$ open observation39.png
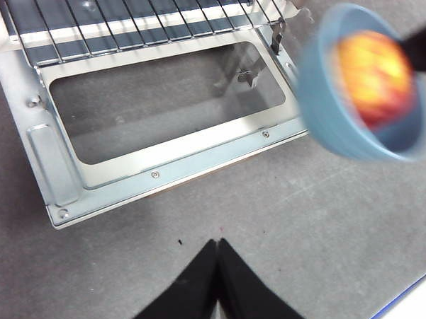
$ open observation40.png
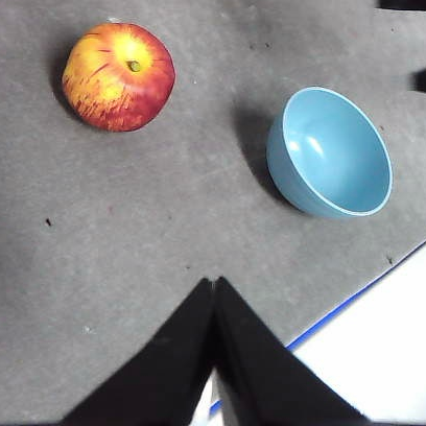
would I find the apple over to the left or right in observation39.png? Right
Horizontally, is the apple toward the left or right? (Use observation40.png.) Left
